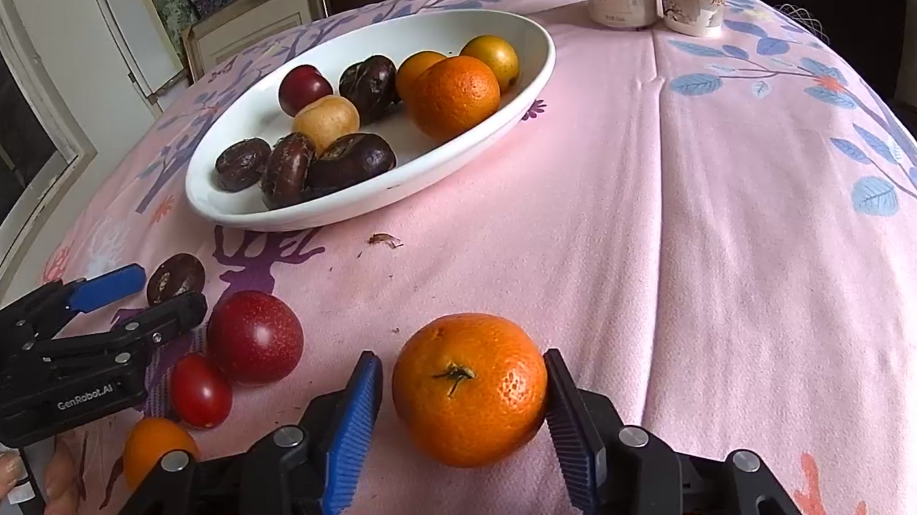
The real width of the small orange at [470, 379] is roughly 4.0 centimeters.
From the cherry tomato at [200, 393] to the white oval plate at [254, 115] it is 24.2 centimeters.
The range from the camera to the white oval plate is 28.4 centimeters.
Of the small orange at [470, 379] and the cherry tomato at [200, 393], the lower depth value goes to the small orange.
